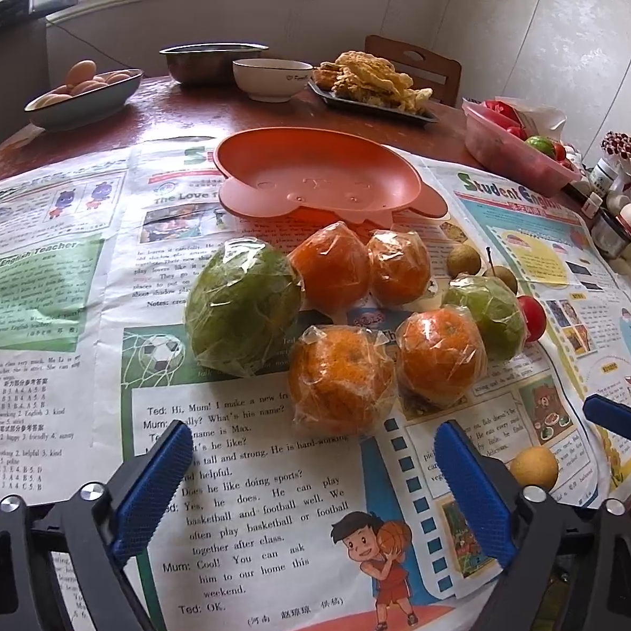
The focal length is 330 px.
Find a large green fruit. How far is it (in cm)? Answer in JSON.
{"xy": [245, 298], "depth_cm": 11.2}
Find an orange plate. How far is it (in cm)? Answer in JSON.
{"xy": [278, 171], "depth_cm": 23.3}
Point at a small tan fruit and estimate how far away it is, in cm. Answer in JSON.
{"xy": [535, 466], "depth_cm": 11.6}
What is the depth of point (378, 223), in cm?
17.7
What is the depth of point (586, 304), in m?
0.232
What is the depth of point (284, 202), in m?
0.169
